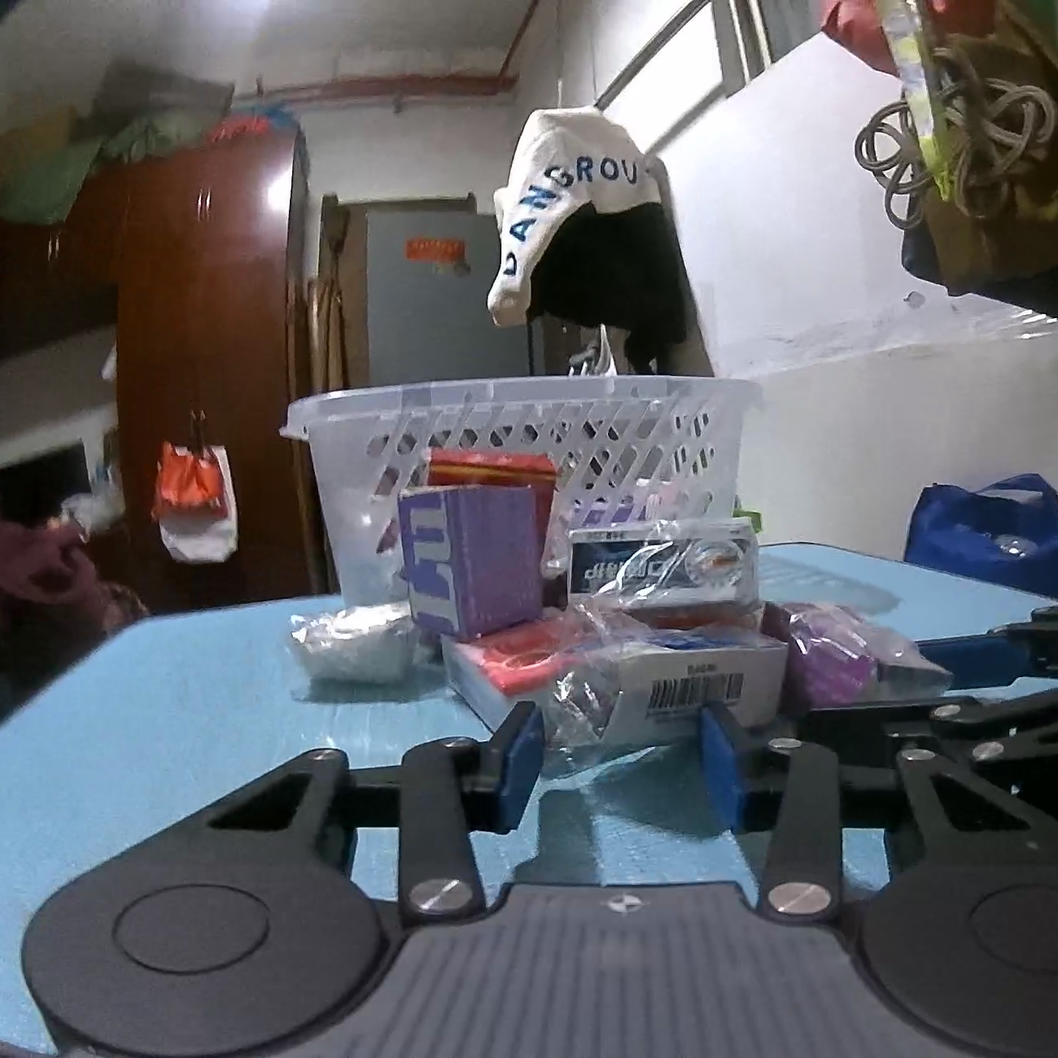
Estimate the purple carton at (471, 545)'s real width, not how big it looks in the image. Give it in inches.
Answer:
Approximately 2 inches.
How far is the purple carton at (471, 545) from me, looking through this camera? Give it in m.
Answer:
I'd say 0.21 meters.
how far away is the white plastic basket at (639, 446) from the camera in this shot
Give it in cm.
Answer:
34 centimeters.
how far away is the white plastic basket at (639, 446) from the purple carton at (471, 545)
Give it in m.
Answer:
Just about 0.16 meters.
